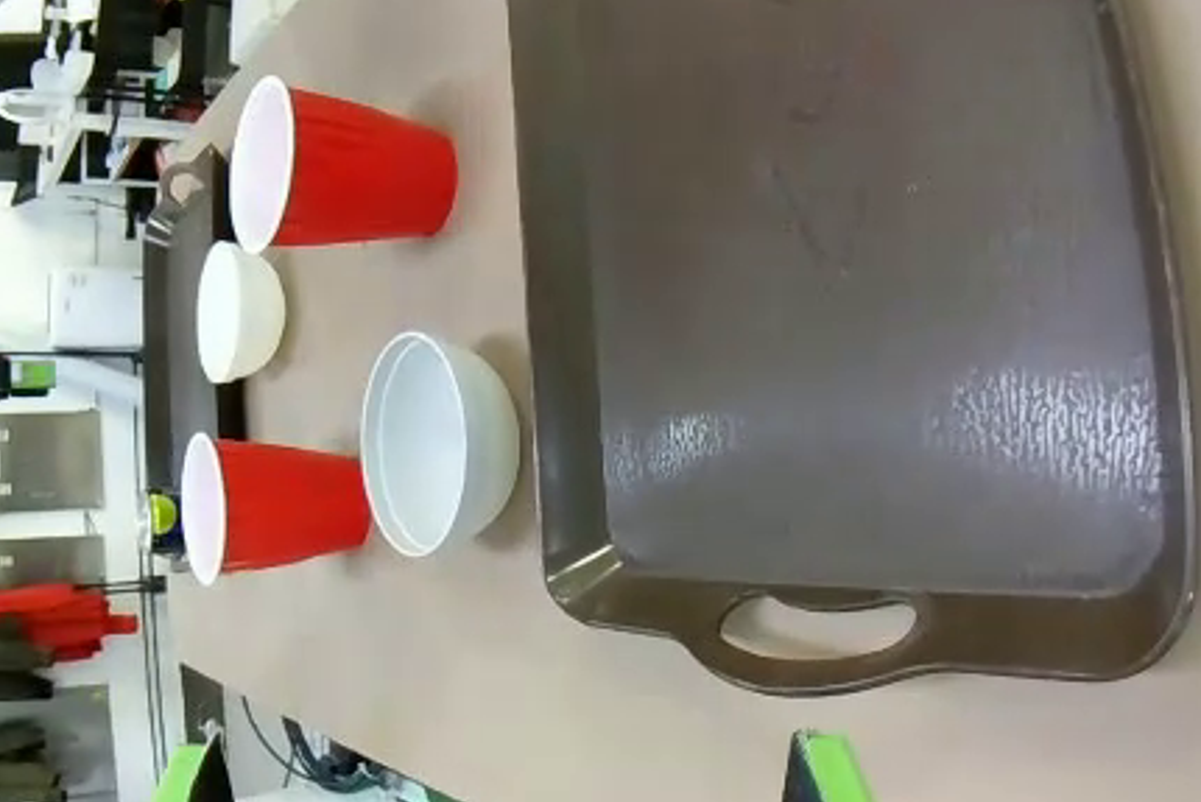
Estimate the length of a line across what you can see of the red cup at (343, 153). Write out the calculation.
Physical span ≈ 7.6 cm
Opposite edges: (343, 101), (343, 241)
Apparent span = 241 - 101 = 140 px
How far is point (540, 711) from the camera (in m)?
0.502
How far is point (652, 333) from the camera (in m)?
0.415
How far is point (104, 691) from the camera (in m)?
4.016
